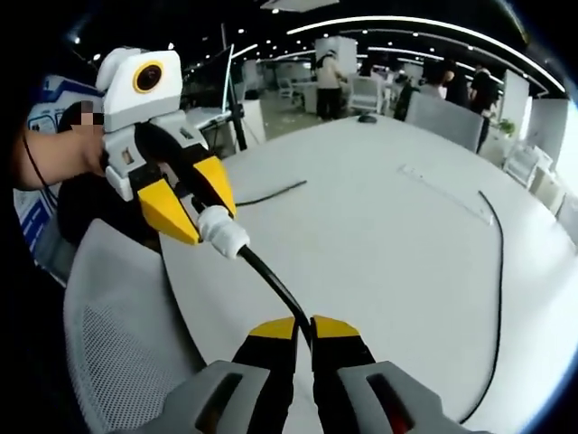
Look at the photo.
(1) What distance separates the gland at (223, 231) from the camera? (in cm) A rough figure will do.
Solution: 10 cm.
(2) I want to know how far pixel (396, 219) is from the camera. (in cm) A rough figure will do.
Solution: 32 cm.
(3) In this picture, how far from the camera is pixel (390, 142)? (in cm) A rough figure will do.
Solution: 60 cm.
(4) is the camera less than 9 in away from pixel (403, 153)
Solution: No.
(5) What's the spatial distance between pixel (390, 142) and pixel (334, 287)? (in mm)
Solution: 605 mm.
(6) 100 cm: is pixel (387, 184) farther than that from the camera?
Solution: No.
